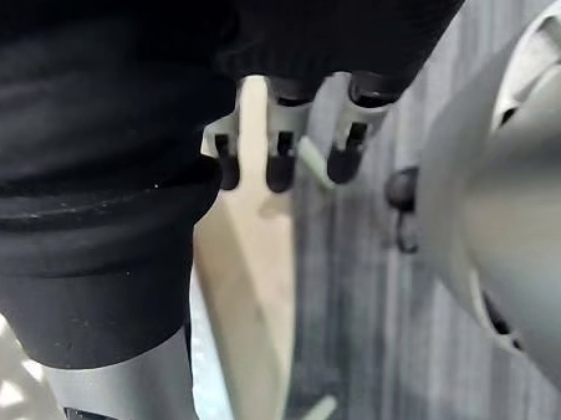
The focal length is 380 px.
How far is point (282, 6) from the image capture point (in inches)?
2.77

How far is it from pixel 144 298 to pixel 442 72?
2.164ft

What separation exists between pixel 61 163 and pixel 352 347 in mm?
618

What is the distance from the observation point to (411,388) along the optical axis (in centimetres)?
57.2

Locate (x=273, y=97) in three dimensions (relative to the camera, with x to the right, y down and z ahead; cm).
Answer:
(-0.3, -4.2, 14.6)

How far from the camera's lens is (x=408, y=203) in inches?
23.21

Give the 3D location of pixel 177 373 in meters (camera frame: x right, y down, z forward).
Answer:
(-0.021, 0.033, 0.073)

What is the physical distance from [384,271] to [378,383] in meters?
0.179

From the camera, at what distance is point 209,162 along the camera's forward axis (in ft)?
0.220

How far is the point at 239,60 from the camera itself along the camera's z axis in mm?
77

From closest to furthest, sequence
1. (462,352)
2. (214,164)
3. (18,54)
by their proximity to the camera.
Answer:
1. (18,54)
2. (214,164)
3. (462,352)

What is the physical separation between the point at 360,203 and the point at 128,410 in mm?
585

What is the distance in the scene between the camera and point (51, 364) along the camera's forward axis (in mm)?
63

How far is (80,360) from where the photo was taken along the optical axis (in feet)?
0.204

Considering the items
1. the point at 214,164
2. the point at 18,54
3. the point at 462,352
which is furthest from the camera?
the point at 462,352

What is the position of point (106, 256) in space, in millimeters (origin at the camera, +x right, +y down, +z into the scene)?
(-26, 7, 55)

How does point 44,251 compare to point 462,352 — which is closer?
point 44,251

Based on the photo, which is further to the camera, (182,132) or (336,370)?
(336,370)

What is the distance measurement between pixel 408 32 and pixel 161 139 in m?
0.063

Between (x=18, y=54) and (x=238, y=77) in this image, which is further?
(x=238, y=77)

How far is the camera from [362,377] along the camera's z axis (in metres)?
0.593

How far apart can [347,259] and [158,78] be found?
59.5 centimetres

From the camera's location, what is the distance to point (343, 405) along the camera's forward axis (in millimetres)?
595
